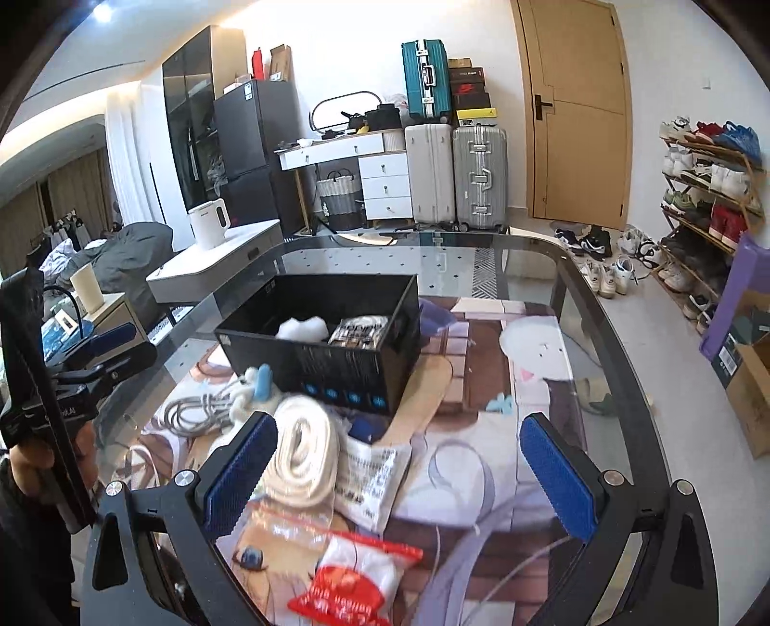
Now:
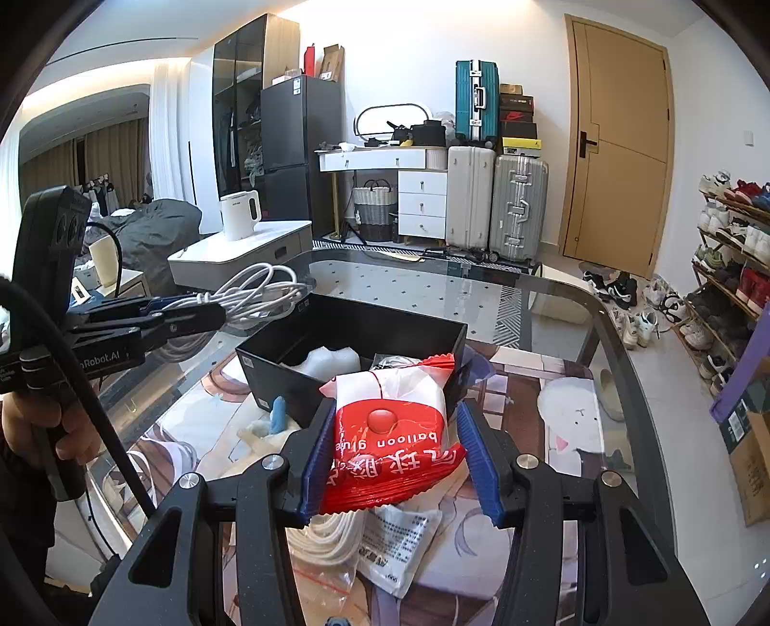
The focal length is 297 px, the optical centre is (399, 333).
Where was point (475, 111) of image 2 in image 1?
[426, 89]
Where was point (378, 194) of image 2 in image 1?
[342, 183]
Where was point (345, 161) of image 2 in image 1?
[305, 157]
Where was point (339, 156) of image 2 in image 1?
[298, 152]
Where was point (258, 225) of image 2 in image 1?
[228, 232]
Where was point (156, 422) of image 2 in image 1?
[153, 416]
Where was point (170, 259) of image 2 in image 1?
[148, 279]
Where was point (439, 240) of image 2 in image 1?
[407, 219]
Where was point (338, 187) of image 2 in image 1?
[302, 182]
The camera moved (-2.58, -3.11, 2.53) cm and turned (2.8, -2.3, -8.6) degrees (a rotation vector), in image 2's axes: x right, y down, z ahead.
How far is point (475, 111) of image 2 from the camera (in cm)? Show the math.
Same point in image 1: (426, 89)
Lens distortion: too large to triangulate
Depth ~ 141.9 cm
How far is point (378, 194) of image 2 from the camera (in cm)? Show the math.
Same point in image 1: (342, 183)
Lens distortion: too large to triangulate
Depth ~ 198.3 cm
